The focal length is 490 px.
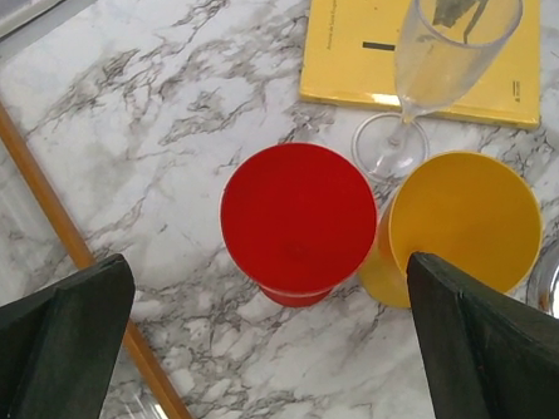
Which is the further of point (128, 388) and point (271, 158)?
point (128, 388)

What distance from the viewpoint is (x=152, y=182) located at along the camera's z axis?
1.452ft

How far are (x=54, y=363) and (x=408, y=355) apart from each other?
0.348 m

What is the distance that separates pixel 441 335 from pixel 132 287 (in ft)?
0.304

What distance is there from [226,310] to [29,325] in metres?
0.327

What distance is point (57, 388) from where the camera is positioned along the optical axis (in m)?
0.103

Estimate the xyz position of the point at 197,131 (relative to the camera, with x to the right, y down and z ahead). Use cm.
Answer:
(-7.5, -7.2, 45.3)

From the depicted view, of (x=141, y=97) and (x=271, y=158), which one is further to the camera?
(x=141, y=97)

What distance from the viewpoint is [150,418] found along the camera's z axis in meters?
0.396

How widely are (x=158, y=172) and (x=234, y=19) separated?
16.9 centimetres

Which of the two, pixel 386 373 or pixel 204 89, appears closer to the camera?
pixel 386 373

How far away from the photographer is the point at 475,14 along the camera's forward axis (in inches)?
10.42

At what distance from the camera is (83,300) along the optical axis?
0.380 feet

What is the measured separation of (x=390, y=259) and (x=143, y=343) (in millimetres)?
228

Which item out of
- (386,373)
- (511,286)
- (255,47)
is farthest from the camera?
(255,47)

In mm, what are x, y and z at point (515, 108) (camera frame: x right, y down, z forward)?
(212, -91, 433)

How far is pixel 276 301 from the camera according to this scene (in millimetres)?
406

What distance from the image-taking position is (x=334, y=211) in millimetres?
264

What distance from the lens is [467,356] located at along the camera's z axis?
0.102m

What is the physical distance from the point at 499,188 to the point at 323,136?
201mm

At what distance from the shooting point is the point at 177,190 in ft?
1.444

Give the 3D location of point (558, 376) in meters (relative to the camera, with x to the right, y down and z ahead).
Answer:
(0.039, 0.023, 0.067)

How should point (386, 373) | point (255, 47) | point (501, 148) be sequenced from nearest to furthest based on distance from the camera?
point (386, 373)
point (501, 148)
point (255, 47)
